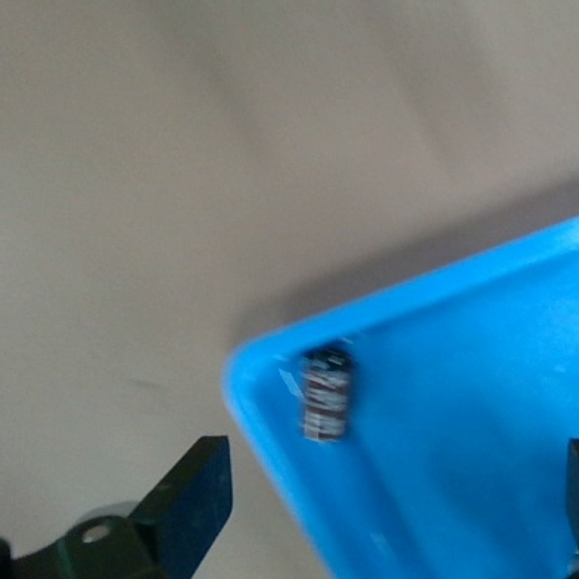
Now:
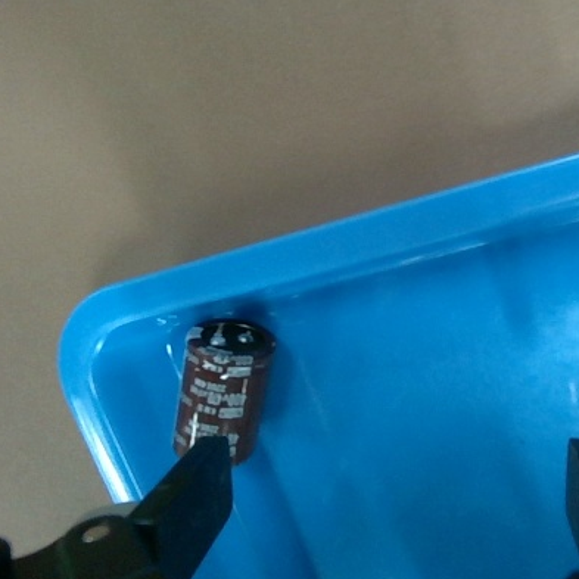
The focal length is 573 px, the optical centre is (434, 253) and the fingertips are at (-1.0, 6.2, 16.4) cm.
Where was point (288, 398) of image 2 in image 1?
[367, 395]
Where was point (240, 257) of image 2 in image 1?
[332, 318]
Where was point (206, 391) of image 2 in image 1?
[319, 395]
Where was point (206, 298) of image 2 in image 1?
[309, 341]
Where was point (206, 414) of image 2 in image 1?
[322, 409]
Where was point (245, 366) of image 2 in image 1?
[342, 378]
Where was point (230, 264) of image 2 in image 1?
[327, 322]
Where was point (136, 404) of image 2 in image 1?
[271, 409]
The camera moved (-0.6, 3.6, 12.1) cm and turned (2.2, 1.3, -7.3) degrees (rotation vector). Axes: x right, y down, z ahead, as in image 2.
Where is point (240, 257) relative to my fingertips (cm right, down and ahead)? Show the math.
In image 1: (332, 318)
Lens distortion: small
Without the rotation = (332, 318) rotated by (-2.2, -1.3, 7.3) degrees = (309, 326)
Parallax in x = 309 − 240 = 69 px
Pixels from centre = 309 − 434 = -125 px
Depth = (focal length × move right − pixels from centre × move ahead) / parallax = (573 × (-0.6) − (-125) × 12.1) / 69 = (-343.8 − (-1512.5)) / 69 = 1168.7 / 69 = 16.9 cm
Right of the camera = (x − centre x) × depth / focal length = (240 − 434) × 16.9 / 573 = -5.7 cm
Down from the camera = (y − centre y) × depth / focal length = (257 − 253) × 16.9 / 573 = 0.1 cm
From the fingertips = (right, down, depth) − fingertips = (-5.7, 0.1, 16.9) − (-1.0, 6.2, 16.4) = (-4.7, -6.1, 0.5) cm
Between the fingers? no
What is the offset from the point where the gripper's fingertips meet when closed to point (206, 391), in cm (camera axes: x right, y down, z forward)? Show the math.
In image 1: (319, 395)
Lens distortion: small
Without the rotation = (319, 395) rotated by (-2.2, -1.3, 7.3) degrees = (285, 402)
Parallax in x = 285 − 206 = 79 px
Pixels from centre = 285 − 434 = -149 px
Depth = (focal length × move right − pixels from centre × move ahead) / parallax = (573 × (-0.6) − (-149) × 12.1) / 79 = (-343.8 − (-1802.9)) / 79 = 1459.1 / 79 = 18.5 cm
Right of the camera = (x − centre x) × depth / focal length = (206 − 434) × 18.5 / 573 = -7.4 cm
Down from the camera = (y − centre y) × depth / focal length = (391 − 253) × 18.5 / 573 = 4.5 cm
From the fingertips = (right, down, depth) − fingertips = (-7.4, 4.5, 18.5) − (-1.0, 6.2, 16.4) = (-6.4, -1.7, 2.1) cm
Between the fingers? no
